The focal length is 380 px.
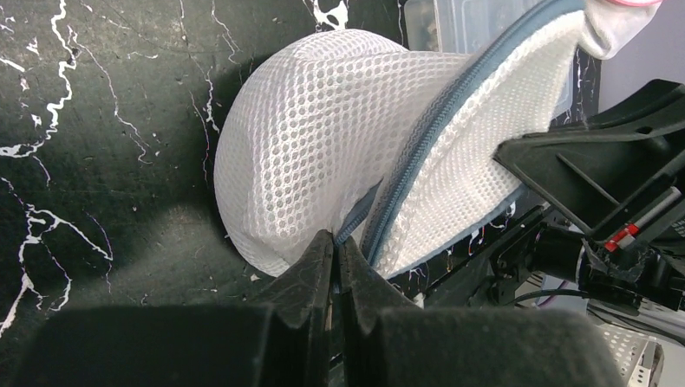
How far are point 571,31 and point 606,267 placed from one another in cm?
34.6

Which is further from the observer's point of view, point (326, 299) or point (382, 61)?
point (382, 61)

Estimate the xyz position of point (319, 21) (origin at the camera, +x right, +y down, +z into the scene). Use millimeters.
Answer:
(-14, -108, 234)

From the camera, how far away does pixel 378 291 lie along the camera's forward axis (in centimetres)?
8.6

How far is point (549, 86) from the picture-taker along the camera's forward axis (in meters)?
0.190

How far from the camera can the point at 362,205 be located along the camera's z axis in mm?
139

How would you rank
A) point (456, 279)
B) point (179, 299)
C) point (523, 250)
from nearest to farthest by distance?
point (179, 299)
point (456, 279)
point (523, 250)

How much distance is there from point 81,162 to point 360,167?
0.410 feet

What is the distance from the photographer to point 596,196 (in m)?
0.226

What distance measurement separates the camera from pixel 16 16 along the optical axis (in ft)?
0.477

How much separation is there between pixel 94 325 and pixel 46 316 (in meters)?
0.181

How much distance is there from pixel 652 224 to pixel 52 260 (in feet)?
1.030

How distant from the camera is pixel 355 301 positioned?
0.260 feet

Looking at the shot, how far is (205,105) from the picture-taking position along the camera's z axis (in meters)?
0.197

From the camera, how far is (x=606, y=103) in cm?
59.3

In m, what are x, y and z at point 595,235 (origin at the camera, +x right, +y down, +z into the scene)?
(0.153, 0.026, 0.225)

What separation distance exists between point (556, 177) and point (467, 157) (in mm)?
60

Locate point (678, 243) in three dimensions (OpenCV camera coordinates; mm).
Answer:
(218, 33, 241)

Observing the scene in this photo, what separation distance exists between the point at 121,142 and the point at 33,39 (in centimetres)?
5.1

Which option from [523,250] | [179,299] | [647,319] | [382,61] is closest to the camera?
[382,61]

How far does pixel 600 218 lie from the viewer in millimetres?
226

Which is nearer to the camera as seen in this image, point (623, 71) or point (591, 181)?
point (591, 181)

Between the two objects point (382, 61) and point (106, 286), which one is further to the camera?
point (106, 286)
